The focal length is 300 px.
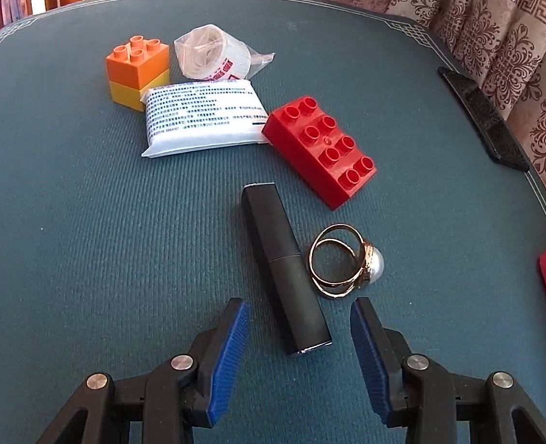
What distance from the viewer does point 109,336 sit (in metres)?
0.112

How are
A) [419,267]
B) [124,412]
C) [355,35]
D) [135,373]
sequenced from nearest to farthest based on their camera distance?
1. [124,412]
2. [135,373]
3. [419,267]
4. [355,35]

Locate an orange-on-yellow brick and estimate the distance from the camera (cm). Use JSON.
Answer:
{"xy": [138, 70], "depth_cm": 15.1}

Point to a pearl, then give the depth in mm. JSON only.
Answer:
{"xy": [345, 260], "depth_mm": 152}

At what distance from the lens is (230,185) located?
0.163 m

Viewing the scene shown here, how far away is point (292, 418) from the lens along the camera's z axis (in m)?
0.108

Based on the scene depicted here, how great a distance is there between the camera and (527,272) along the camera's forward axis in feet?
0.574

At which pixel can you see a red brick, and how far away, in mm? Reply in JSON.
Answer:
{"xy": [323, 150], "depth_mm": 156}

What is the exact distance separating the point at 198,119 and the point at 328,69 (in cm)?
15.5

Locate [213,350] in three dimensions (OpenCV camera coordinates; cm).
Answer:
(-1.9, 3.9, 8.4)

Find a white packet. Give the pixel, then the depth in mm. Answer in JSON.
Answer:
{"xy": [201, 121], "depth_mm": 159}

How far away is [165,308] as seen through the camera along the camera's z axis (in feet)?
0.407

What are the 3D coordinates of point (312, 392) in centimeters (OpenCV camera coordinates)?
(1.6, 7.6, 11.5)

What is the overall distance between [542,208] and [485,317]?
0.193 metres

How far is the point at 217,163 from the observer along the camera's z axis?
169mm

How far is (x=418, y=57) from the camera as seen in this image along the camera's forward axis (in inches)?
12.78

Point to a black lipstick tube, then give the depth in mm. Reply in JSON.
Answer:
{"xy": [285, 265], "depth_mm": 126}

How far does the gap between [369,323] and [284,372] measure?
49mm

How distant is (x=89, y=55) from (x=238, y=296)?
26.4 cm

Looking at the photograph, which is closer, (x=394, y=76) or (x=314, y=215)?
(x=314, y=215)

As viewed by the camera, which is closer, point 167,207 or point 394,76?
point 167,207

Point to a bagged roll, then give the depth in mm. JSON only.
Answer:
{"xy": [210, 51], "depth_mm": 159}

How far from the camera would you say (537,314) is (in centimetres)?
15.6
